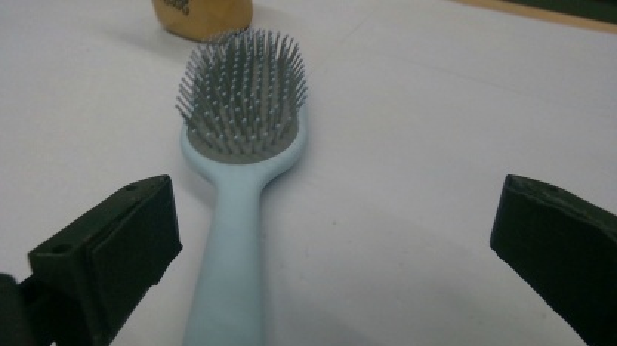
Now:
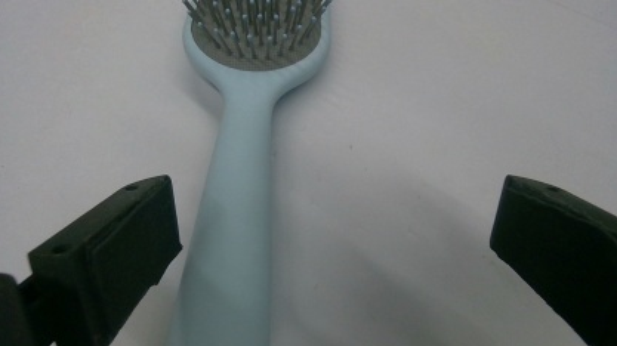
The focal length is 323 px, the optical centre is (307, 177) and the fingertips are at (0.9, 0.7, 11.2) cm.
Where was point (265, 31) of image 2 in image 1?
[249, 130]
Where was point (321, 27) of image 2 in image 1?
[298, 122]
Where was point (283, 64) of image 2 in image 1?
[267, 156]
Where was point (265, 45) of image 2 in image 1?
[250, 142]
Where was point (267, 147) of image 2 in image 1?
[255, 230]
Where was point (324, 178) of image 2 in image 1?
[312, 254]
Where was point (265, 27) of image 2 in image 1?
[249, 127]
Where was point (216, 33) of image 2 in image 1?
[208, 136]
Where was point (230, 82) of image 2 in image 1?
[221, 175]
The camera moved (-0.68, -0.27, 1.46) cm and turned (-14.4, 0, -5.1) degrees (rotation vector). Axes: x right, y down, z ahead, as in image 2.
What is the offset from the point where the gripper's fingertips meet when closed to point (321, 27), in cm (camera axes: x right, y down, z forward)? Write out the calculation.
Match in image 1: (298, 122)
Lens distortion: small
Without the rotation = (298, 122) rotated by (14.4, 0, 5.1) degrees = (306, 32)
Shift in x = 306 - 321 = -15 px
Pixels from centre = 306 - 307 = -1 px
Depth = (focal length * move right - pixels from centre * move ahead) / shift = (323 * (-0.68) - (-1) * 1.46) / (-15) = (-219.64 - (-1.46)) / (-15) = -218.18 / (-15) = 14.5 cm
Right of the camera = (x - centre x) * depth / focal length = (321 - 307) * 14.5 / 323 = 0.6 cm
Down from the camera = (y - centre y) * depth / focal length = (27 - 177) * 14.5 / 323 = -6.7 cm
Offset = (right, down, depth) - fingertips = (0.6, -6.7, 14.5) - (0.9, 0.7, 11.2) = (-0.3, -7.4, 3.3) cm
Between the fingers? no
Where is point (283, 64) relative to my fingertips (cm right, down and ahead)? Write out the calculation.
Match in image 1: (267, 156)
Lens distortion: small
Without the rotation = (267, 156) rotated by (14.4, 0, 5.1) degrees = (271, 68)
Shift in x = 271 - 283 = -12 px
Pixels from centre = 271 - 307 = -36 px
Depth = (focal length * move right - pixels from centre * move ahead) / shift = (323 * (-0.68) - (-36) * 1.46) / (-12) = (-219.64 - (-52.56)) / (-12) = -167.08 / (-12) = 13.9 cm
Right of the camera = (x - centre x) * depth / focal length = (283 - 307) * 13.9 / 323 = -1.0 cm
Down from the camera = (y - centre y) * depth / focal length = (64 - 177) * 13.9 / 323 = -4.9 cm
Offset = (right, down, depth) - fingertips = (-1.0, -4.9, 13.9) - (0.9, 0.7, 11.2) = (-1.9, -5.6, 2.7) cm
Between the fingers? no
